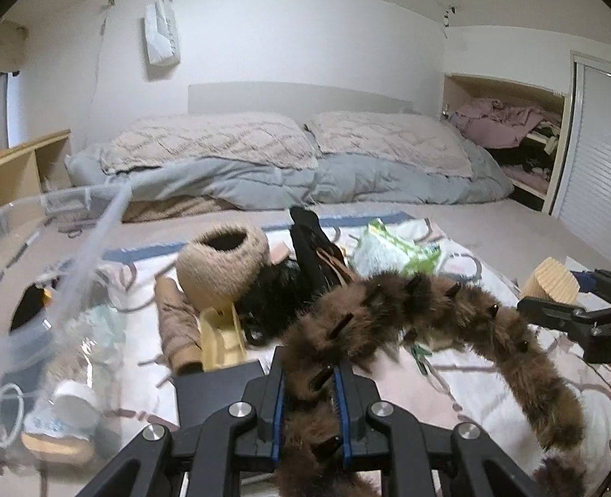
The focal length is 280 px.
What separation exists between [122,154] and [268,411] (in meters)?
0.867

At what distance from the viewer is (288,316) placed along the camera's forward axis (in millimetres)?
345

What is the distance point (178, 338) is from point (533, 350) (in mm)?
339

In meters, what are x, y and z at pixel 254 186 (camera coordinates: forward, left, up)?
(0.792, 0.144, 0.180)

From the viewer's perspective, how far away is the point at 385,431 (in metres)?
0.064

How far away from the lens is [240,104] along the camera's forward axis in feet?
3.613

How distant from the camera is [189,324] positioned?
0.331 m

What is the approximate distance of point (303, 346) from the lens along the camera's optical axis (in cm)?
10.3

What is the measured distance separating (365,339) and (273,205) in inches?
28.59

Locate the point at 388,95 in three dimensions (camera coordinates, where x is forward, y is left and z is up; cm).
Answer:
(131.1, -43.2, 82.6)

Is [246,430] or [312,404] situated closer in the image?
[246,430]

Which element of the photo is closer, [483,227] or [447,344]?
[447,344]

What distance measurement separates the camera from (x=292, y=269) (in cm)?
38.3

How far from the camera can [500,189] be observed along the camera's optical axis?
104.3 centimetres

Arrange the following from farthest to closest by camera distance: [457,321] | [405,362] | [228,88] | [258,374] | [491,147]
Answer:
[491,147], [228,88], [405,362], [258,374], [457,321]

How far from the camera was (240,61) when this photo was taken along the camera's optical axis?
1005 mm

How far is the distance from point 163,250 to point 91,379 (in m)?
0.387

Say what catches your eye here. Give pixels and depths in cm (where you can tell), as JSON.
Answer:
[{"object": "clear plastic bin", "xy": [11, 300]}, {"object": "wooden lid", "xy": [548, 284], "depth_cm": 14.4}, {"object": "grey duvet", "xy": [311, 175], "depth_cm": 84.8}]
